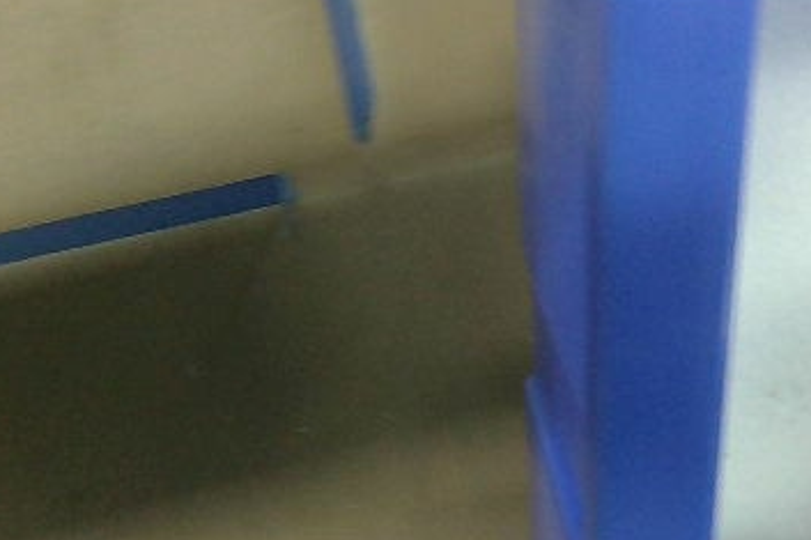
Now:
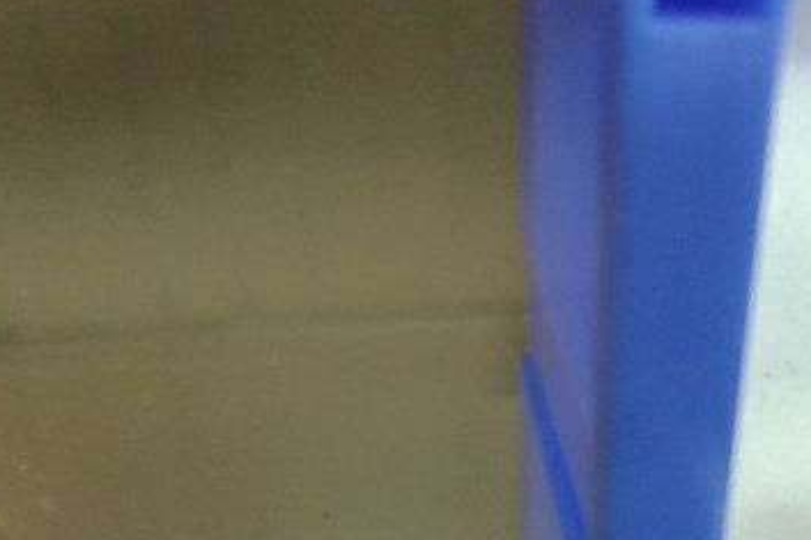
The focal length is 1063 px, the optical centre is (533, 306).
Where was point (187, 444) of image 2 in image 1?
out of view
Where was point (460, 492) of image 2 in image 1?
out of view
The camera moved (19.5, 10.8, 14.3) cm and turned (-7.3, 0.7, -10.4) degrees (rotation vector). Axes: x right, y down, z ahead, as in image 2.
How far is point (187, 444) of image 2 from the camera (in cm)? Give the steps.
Match in image 1: out of view, so can't triangulate
Depth by eye ≈ 29.4 cm
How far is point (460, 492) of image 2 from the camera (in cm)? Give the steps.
Match in image 1: out of view, so can't triangulate
Depth by eye ≈ 30.7 cm
